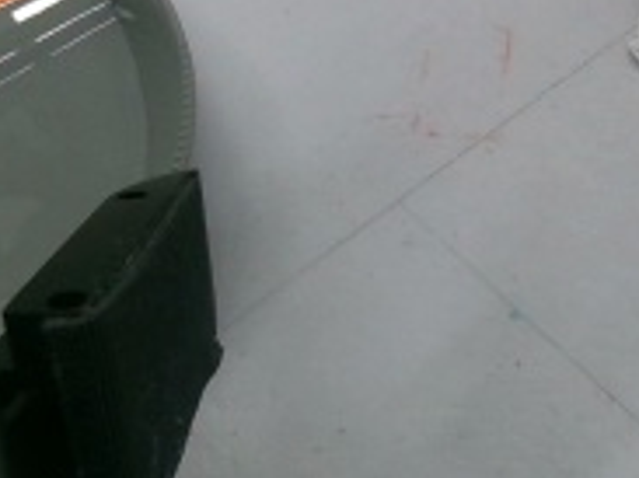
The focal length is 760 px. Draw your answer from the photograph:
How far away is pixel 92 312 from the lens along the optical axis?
0.079 m

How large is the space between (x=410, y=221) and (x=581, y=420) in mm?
64

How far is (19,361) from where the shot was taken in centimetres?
8.3

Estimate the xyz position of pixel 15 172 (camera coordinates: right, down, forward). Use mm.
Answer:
(-79, -17, 213)

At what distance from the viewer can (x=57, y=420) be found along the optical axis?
81mm

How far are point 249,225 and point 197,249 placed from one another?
90 mm

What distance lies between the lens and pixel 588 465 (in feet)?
0.494

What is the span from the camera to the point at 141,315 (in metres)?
0.087

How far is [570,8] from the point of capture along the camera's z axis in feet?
0.730

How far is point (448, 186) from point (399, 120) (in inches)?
1.02

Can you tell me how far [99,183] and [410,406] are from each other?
0.102m

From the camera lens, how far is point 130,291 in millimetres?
85

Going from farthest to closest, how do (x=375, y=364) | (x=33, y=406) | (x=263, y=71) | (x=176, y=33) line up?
(x=263, y=71), (x=176, y=33), (x=375, y=364), (x=33, y=406)

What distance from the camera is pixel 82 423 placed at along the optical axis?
80mm

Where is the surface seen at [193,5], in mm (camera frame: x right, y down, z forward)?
(-37, -71, 243)

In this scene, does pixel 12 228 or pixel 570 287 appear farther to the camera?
pixel 12 228

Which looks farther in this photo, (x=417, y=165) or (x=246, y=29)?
(x=246, y=29)

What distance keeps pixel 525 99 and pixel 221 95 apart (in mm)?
85

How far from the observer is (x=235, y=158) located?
0.208 metres

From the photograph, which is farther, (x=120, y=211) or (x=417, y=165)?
(x=417, y=165)

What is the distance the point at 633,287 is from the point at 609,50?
0.255 ft

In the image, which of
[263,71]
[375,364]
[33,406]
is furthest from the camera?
[263,71]

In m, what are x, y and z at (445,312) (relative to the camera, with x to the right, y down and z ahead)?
(0.030, 0.017, 0.175)
